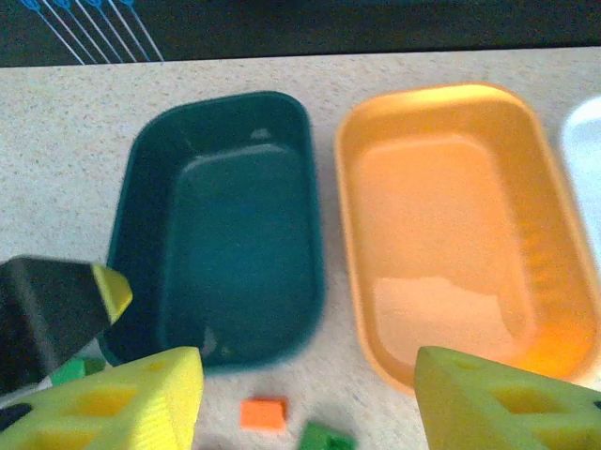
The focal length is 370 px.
From the lens, the orange tray at pixel 451,216 is about 34 centimeters away.
The z-distance from the camera to the teal tray at pixel 221,225 is 36 centimeters.
The estimated depth of the orange brick at pixel 263,412 from the camera is 28 centimeters.
The real-world distance between the orange brick at pixel 263,412 and the teal tray at pixel 221,225 is approximately 18 centimeters.
A string stretched from the orange tray at pixel 451,216 to the point at 214,207 would measure 23 centimeters.
Between the point at 583,22 and the point at 254,311, the distance is 43 centimeters.
